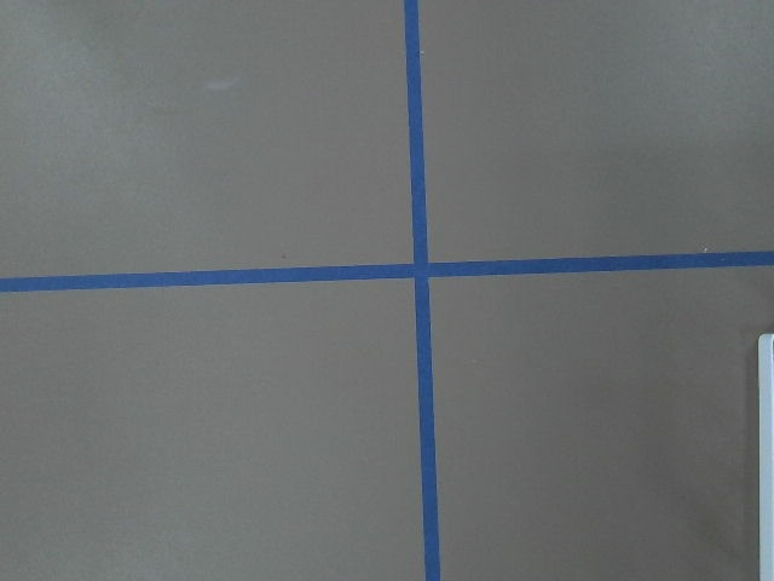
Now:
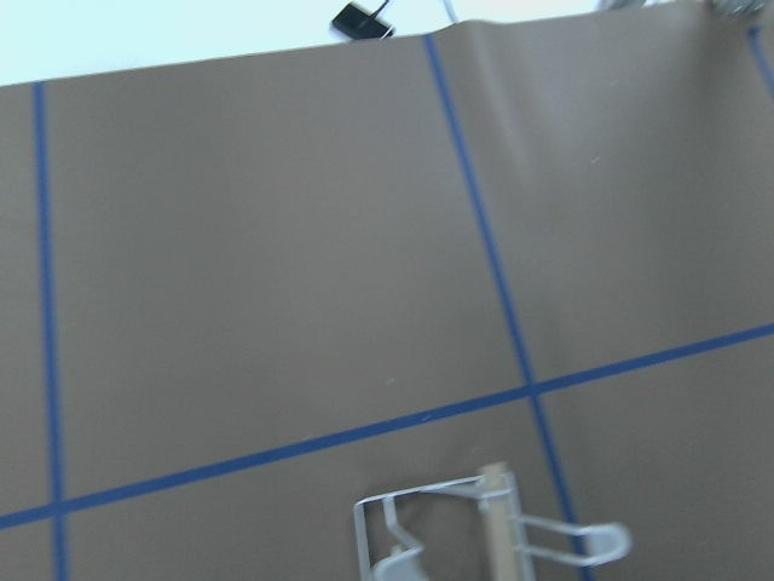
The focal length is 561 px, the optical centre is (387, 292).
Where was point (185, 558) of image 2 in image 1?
[552, 352]
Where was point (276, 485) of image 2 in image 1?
[664, 296]
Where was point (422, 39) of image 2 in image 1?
out of view
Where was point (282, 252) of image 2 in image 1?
[703, 14]
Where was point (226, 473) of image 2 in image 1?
[607, 270]
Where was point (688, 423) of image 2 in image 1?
out of view
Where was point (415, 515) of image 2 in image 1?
out of view
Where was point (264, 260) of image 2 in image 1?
[679, 21]
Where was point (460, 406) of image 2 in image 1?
out of view
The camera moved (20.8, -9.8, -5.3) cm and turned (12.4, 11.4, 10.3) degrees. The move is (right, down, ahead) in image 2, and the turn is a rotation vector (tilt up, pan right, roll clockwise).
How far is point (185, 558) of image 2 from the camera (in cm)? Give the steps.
Same point in image 1: (552, 352)
Lens distortion: small
Without the rotation = (552, 352) rotated by (-12.4, -11.4, -10.3) degrees = (459, 453)
Parallax in x = 459 − 185 = 274 px
Pixels from centre = 459 − 387 = 72 px
Depth = (focal length × move right − pixels from centre × move ahead) ÷ parallax = (561 × 20.8 − 72 × (-5.3)) ÷ 274 = (11668.8 − (-381.6)) ÷ 274 = 12050.4 ÷ 274 = 44.0 cm
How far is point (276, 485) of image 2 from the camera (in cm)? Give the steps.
Same point in image 1: (664, 296)
Lens distortion: small
Without the rotation = (664, 296) rotated by (-12.4, -11.4, -10.3) degrees = (546, 377)
Parallax in x = 546 − 276 = 270 px
Pixels from centre = 546 − 387 = 159 px
Depth = (focal length × move right − pixels from centre × move ahead) ÷ parallax = (561 × 20.8 − 159 × (-5.3)) ÷ 270 = (11668.8 − (-842.7)) ÷ 270 = 12511.5 ÷ 270 = 46.3 cm
